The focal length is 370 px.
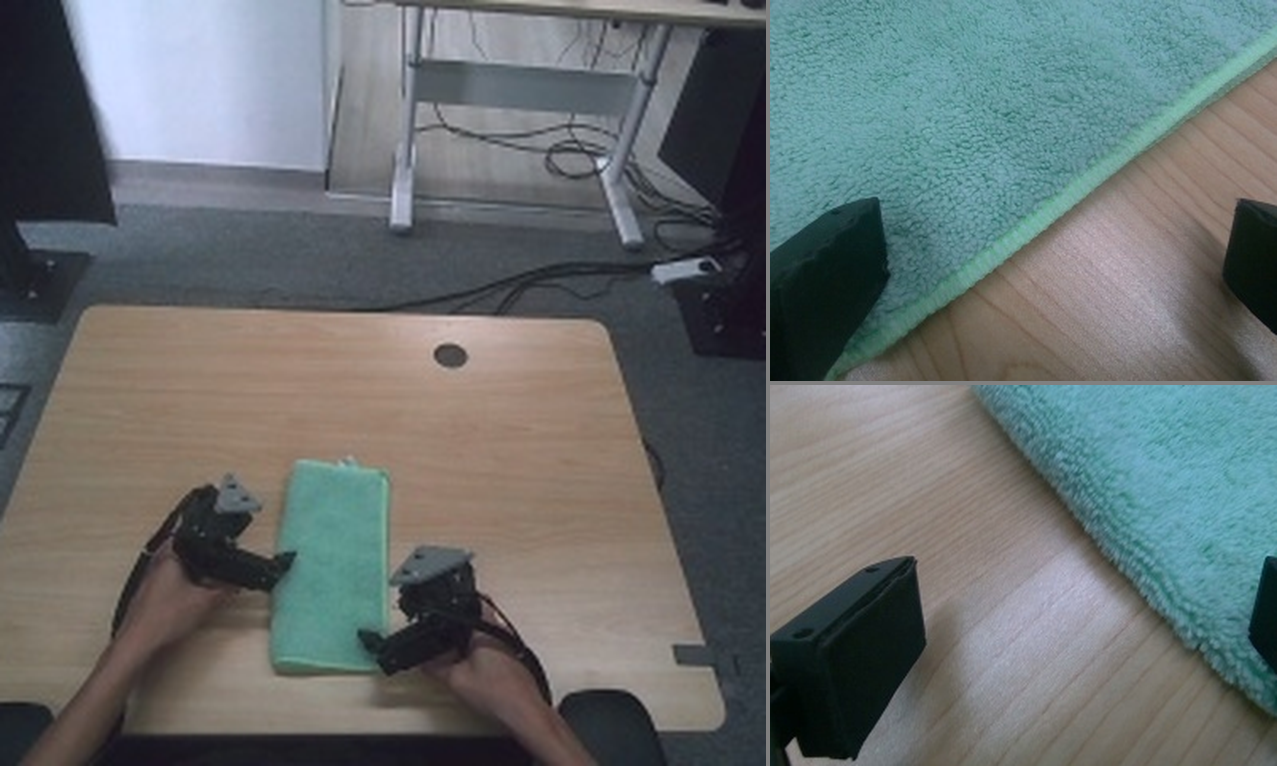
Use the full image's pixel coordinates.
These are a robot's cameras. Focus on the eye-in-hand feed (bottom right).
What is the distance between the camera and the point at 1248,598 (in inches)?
3.57

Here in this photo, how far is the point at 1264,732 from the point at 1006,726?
0.068m

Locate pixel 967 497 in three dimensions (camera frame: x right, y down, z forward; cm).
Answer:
(-1.9, -2.6, 12.7)

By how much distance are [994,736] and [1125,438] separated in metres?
0.097

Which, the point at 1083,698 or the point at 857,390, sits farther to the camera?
the point at 857,390

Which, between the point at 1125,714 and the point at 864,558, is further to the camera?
the point at 864,558

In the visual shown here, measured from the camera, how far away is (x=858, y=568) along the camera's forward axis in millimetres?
119

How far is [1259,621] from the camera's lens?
0.269 feet

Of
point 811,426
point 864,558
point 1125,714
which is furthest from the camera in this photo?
point 811,426

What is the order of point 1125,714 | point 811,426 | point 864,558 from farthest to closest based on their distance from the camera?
point 811,426 > point 864,558 > point 1125,714

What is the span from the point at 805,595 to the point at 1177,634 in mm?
109

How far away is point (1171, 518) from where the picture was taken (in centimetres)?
10.2

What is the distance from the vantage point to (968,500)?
0.415ft

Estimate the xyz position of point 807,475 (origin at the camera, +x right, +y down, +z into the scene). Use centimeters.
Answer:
(-7.4, -3.5, 13.6)

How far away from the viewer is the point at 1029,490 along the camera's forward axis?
12.6 cm

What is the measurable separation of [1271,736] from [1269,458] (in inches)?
3.45

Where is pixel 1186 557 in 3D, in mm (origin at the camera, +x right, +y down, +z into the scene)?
(45, -5, 97)

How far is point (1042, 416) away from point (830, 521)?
0.252 feet

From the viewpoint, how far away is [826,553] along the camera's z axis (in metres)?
0.122

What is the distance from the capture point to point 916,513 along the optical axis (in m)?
0.126

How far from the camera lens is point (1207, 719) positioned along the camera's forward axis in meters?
0.092

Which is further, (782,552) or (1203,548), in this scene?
(782,552)

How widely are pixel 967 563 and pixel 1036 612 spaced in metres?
0.027
